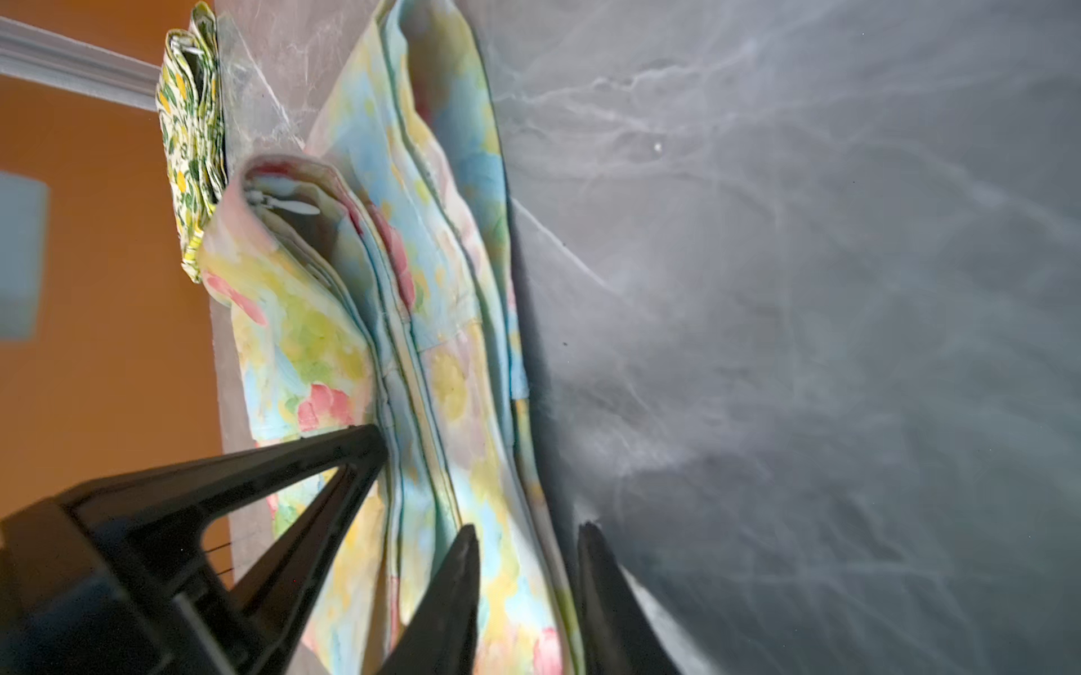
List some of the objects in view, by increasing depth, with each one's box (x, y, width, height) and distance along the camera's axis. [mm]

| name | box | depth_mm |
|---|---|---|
| lemon print cloth | [195, 0, 389, 675] | 153 |
| lemon print cloth | [156, 2, 70, 280] | 405 |

